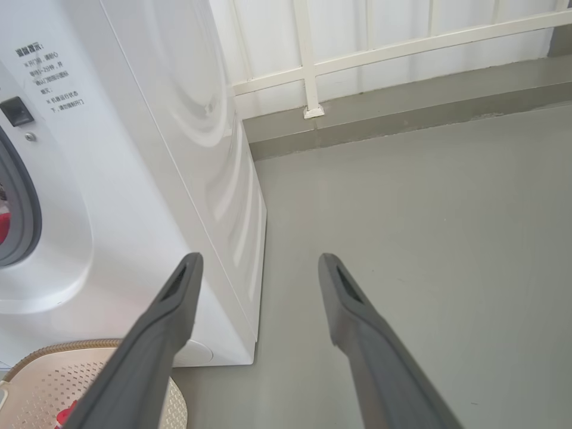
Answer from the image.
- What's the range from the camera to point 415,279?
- Somewhere near 56.2 cm.
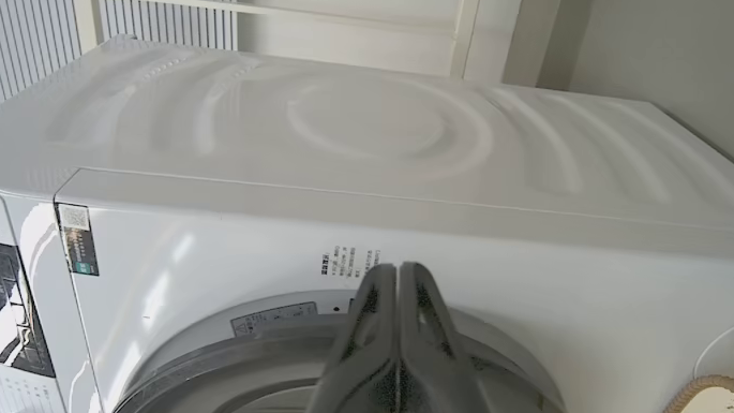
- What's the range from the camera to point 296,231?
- Somewhere near 40.9 cm.
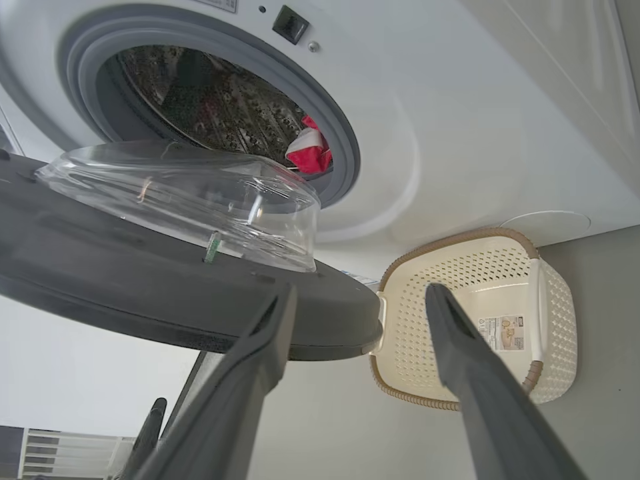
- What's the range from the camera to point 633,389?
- Somewhere near 32.5 cm.
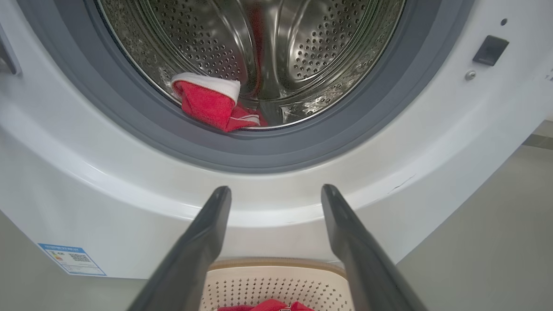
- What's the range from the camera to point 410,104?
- Somewhere near 21.8 cm.
